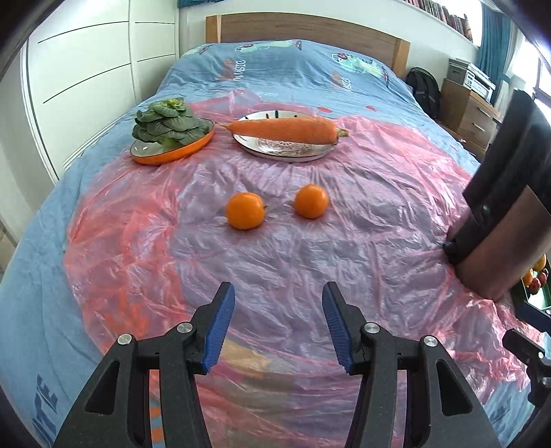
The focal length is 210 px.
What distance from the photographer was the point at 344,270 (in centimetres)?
19.4

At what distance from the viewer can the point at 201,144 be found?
0.33 m

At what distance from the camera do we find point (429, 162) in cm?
36.2

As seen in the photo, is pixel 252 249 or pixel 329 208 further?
pixel 329 208

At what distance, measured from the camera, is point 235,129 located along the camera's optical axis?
1.055 ft

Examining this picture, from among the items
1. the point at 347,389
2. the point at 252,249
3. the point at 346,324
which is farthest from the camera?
the point at 252,249

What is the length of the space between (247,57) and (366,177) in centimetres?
97.8

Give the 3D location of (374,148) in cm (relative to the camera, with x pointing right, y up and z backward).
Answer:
(19.1, 16.4, -35.9)

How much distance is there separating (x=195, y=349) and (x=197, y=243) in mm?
148

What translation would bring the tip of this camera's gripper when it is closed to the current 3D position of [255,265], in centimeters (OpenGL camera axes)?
(-1.9, 0.4, -6.2)

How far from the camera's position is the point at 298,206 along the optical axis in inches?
9.18

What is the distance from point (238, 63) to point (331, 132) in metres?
0.85

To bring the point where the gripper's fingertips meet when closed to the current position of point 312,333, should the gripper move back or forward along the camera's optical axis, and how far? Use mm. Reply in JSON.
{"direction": "forward", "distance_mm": 24}

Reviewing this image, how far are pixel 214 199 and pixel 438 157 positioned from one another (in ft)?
1.76

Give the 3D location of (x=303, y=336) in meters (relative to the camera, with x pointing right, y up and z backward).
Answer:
(0.022, -0.083, -0.154)

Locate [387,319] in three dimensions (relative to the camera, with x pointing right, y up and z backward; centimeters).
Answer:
(10.1, -7.9, -16.1)

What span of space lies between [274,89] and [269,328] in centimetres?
76.7

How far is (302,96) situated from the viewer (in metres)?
0.59

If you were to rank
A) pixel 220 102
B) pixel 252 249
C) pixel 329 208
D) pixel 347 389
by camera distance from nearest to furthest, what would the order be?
pixel 347 389, pixel 252 249, pixel 329 208, pixel 220 102

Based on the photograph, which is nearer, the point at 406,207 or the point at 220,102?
the point at 406,207

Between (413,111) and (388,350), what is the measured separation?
1.21m

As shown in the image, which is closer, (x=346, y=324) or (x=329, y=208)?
(x=346, y=324)

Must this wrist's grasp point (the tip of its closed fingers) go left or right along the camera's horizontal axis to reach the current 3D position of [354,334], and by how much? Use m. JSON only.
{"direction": "right", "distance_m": 0.031}

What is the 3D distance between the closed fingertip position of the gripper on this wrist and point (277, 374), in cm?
7.4

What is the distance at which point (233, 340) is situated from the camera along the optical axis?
148 millimetres

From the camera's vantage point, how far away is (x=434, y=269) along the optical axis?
0.636ft

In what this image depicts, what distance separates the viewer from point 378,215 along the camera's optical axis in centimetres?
23.8
